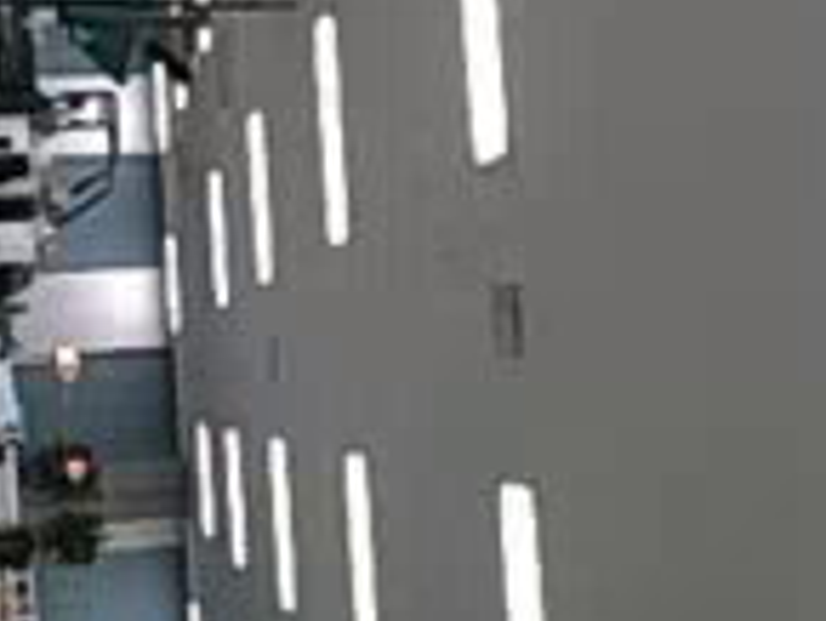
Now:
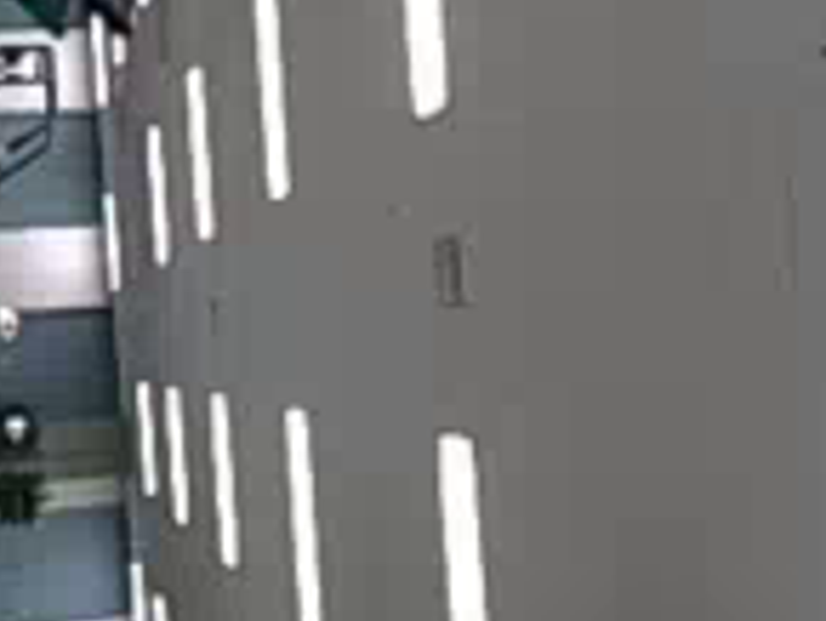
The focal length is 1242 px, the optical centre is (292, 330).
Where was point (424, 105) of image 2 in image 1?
[485, 151]
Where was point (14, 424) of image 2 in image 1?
[74, 465]
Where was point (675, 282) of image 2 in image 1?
[740, 332]
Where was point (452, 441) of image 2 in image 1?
[513, 491]
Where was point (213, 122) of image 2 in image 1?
[273, 167]
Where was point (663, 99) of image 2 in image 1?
[727, 148]
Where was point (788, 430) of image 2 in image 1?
out of view
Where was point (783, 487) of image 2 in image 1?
out of view
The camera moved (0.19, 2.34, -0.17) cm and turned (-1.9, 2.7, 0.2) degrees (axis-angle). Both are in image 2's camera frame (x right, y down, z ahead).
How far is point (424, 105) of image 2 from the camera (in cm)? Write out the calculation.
Same point in image 1: (485, 151)
Lens distortion: small
With the camera's turn undone = (485, 151) rotated by (1.9, -2.7, -0.2) degrees = (426, 109)
Parallax in y = 109 - 105 = 4 px, too small to triangulate
Depth: about 452.6 cm
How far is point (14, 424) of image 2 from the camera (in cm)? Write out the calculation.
Same point in image 1: (74, 465)
Lens distortion: small
With the camera's turn undone = (74, 465) rotated by (1.9, -2.7, -0.2) degrees = (14, 425)
Parallax in y = 425 - 424 = 1 px, too small to triangulate
Depth: about 1381.2 cm
